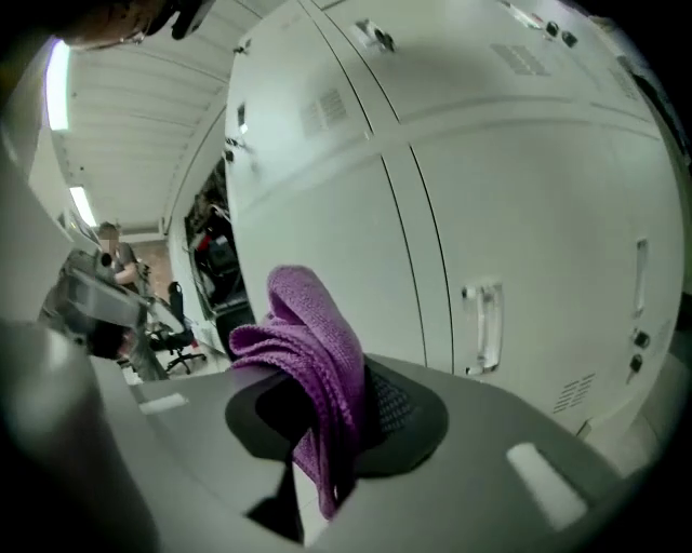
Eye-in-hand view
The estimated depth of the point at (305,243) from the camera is 214 mm.
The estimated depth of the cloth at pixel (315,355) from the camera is 73 mm.
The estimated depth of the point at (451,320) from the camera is 154 mm.
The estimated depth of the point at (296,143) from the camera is 188 mm.
